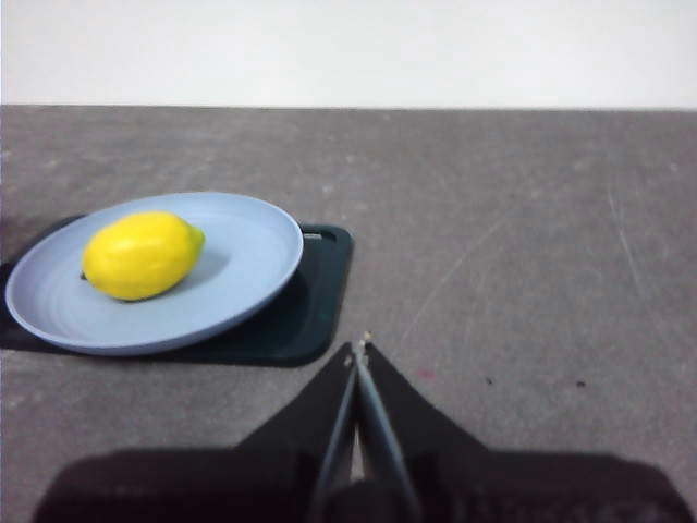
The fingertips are 13 cm off the work surface.
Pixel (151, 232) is 6 cm above the work surface.
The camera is 23 cm above the work surface.
